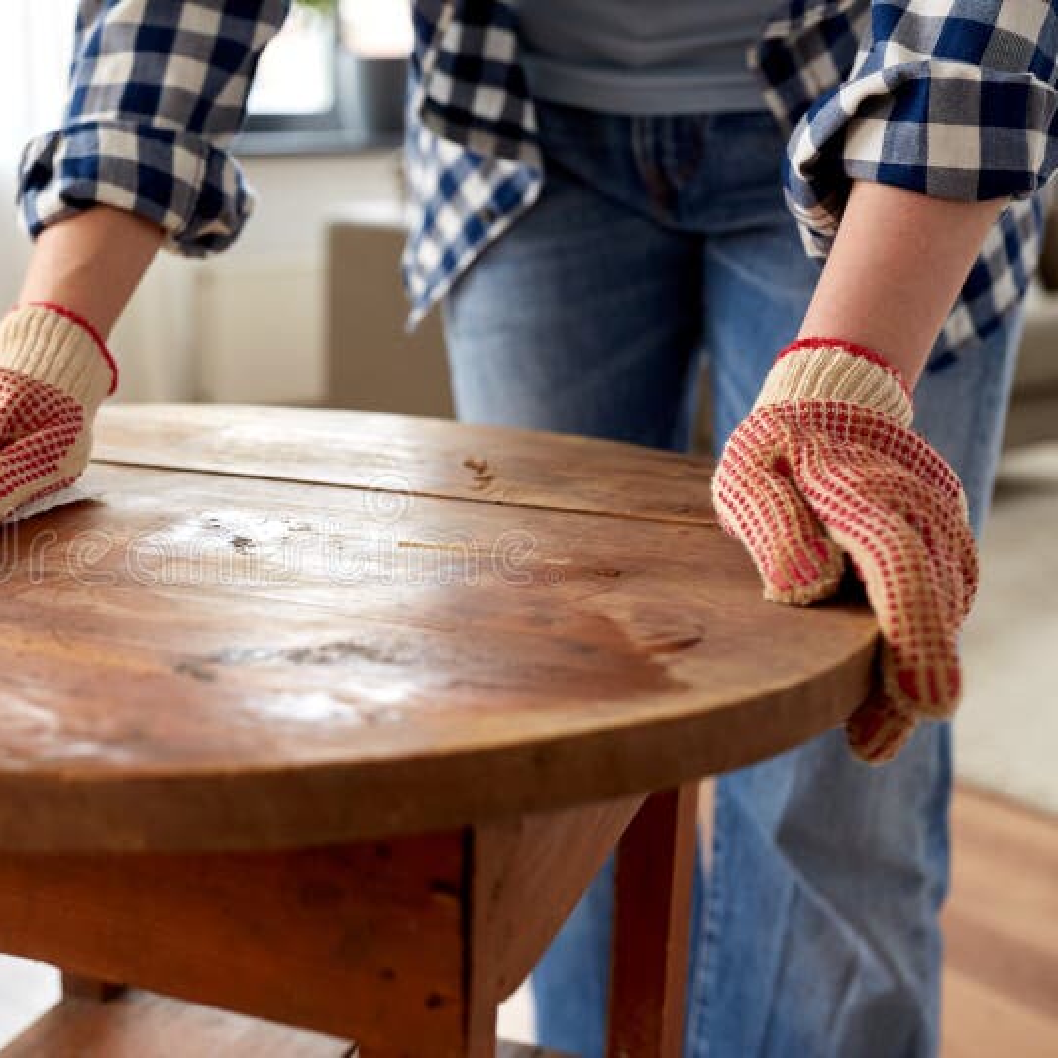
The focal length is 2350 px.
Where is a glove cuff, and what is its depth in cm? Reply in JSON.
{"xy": [837, 379], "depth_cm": 98.7}
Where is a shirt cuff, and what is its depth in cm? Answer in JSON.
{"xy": [135, 181], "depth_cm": 117.7}
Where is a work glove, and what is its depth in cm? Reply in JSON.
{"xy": [862, 514], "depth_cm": 92.2}
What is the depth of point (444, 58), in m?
1.322
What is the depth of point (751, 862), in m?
1.349
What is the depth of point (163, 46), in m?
1.200
